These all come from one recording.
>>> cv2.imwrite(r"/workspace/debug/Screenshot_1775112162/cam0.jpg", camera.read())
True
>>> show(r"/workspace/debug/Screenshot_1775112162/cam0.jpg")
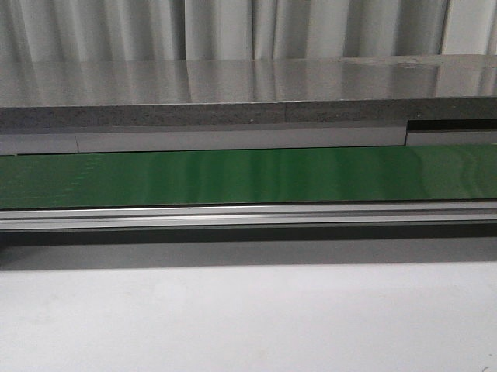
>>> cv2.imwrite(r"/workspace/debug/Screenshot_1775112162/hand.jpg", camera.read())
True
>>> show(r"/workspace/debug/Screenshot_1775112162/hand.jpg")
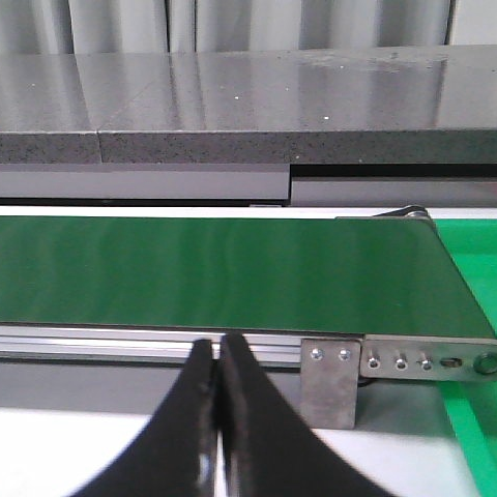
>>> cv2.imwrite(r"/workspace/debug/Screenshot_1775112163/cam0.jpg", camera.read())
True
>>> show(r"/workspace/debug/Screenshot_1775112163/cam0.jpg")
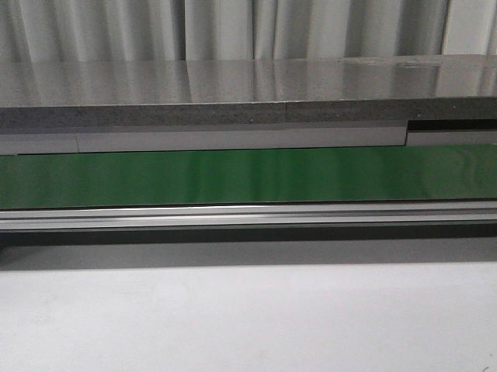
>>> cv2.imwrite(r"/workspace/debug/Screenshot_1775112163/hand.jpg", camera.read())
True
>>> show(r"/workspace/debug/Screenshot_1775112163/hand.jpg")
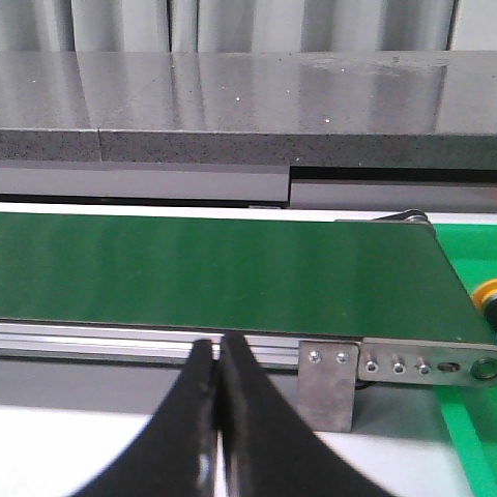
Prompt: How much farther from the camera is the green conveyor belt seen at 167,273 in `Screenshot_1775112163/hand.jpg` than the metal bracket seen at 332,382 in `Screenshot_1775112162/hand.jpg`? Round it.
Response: 2 inches

